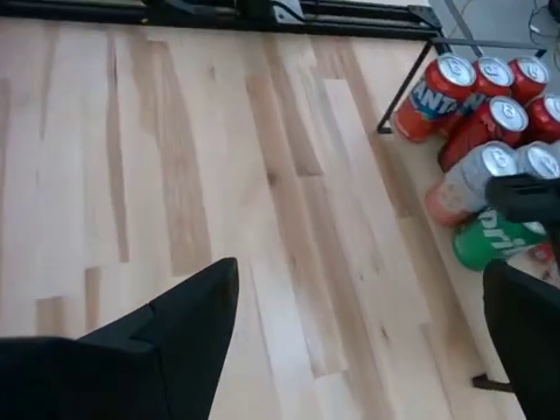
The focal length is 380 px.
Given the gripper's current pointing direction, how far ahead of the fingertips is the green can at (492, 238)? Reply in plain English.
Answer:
0.304 m along the approach axis.
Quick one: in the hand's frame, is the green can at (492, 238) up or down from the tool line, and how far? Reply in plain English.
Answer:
In the gripper's frame, the vertical correction needed to align with the green can at (492, 238) is 0.127 m down.
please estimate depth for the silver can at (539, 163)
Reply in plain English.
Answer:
Its depth is about 0.449 m.
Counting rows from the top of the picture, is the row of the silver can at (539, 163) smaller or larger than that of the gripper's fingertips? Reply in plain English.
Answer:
The row number is smaller for the silver can at (539, 163).
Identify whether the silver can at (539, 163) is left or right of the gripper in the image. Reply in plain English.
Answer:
The silver can at (539, 163)? right.
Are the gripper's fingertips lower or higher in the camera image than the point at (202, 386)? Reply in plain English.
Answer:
In the camera image, the gripper's fingertips appear higher than the point at (202, 386).
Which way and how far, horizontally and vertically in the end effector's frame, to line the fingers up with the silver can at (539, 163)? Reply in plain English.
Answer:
You'd move 0.243 m to the right and 0.048 m down.
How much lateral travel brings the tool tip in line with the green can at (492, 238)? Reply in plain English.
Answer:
That's 0.182 m to the right.
